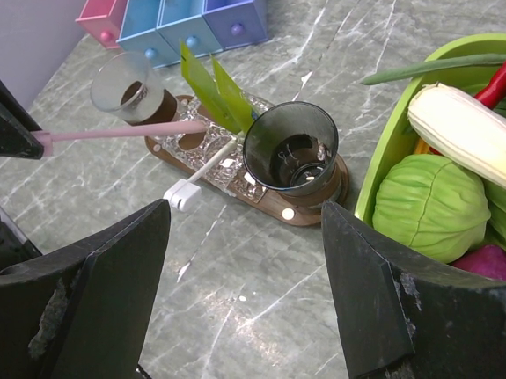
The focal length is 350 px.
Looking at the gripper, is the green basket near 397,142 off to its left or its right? right
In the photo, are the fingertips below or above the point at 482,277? above
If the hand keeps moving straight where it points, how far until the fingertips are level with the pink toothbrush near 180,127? roughly 15.9 cm
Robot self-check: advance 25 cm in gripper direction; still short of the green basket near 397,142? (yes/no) no
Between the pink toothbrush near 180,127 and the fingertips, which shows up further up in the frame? the pink toothbrush near 180,127
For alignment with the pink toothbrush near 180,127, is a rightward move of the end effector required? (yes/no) no
